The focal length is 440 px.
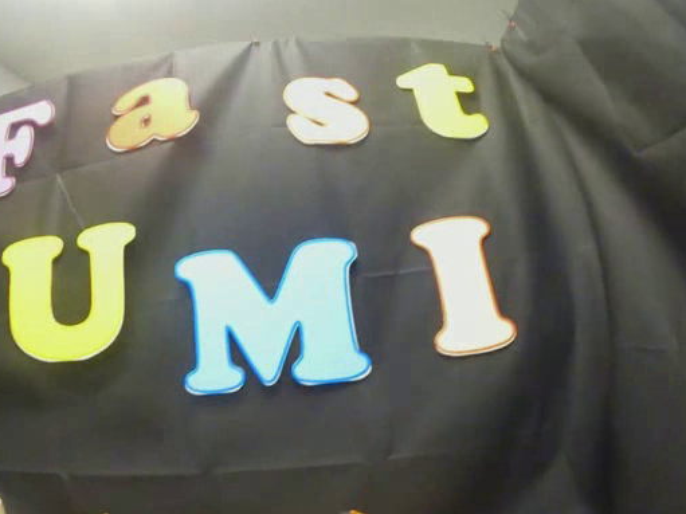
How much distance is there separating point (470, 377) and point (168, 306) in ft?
1.89

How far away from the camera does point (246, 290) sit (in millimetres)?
779

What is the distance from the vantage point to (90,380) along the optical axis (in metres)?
0.69

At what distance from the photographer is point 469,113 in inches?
39.13

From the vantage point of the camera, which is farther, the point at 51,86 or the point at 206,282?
the point at 51,86

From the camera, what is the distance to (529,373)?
0.76m

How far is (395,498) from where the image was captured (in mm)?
674

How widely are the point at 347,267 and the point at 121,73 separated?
833mm

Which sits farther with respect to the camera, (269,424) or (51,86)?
(51,86)

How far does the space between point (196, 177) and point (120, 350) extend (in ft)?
1.40

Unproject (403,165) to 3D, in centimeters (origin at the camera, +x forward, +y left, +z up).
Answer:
(91.1, -13.3, 22.2)

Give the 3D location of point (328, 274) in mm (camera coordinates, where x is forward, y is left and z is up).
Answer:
(805, 26, -36)

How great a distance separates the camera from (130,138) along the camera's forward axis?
2.926 ft

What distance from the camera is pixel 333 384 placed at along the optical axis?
2.417ft

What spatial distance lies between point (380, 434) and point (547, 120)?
35.75 inches

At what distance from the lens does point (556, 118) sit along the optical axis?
0.95 m

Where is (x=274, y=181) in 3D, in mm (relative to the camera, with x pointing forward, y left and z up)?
(868, 129, 175)

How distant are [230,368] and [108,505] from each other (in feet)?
1.31

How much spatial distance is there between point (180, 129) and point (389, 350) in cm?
69.2

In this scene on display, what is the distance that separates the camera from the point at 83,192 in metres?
0.83
